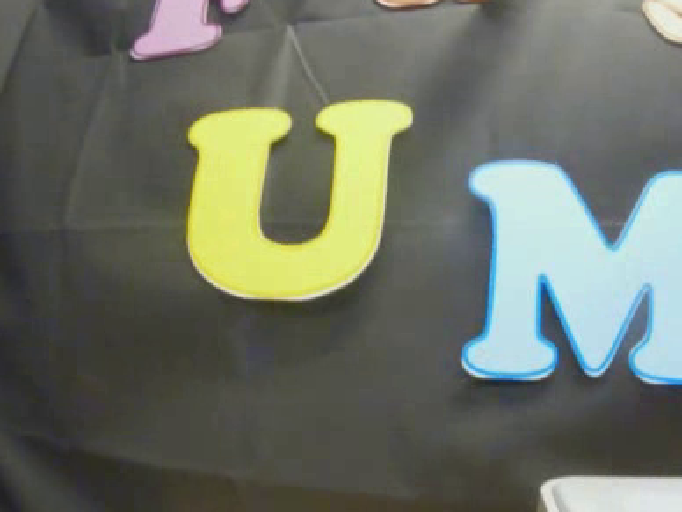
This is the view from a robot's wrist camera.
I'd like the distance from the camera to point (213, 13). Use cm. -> Looks like 98.1 cm.
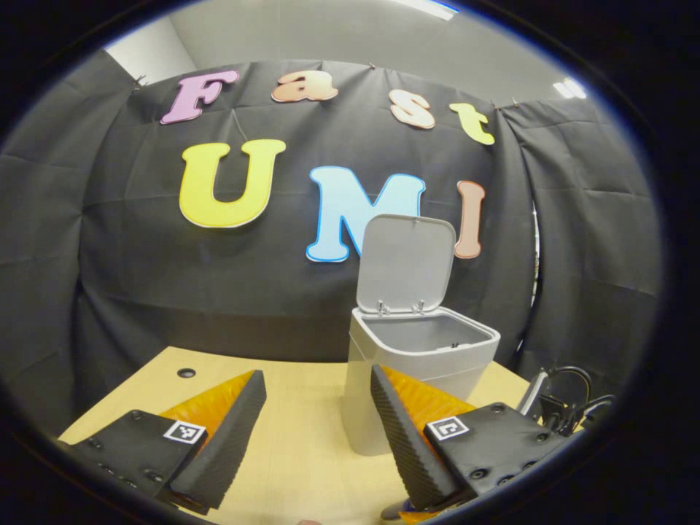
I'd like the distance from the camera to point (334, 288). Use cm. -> Looks like 70.7 cm.
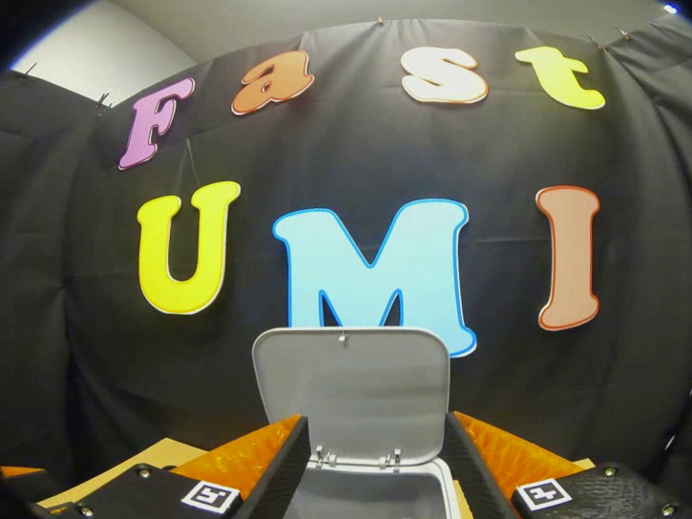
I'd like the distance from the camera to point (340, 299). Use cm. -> Looks like 48.4 cm.
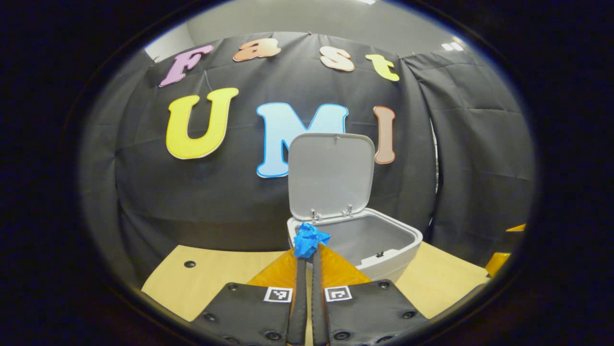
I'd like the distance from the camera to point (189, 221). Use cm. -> Looks like 52.6 cm.
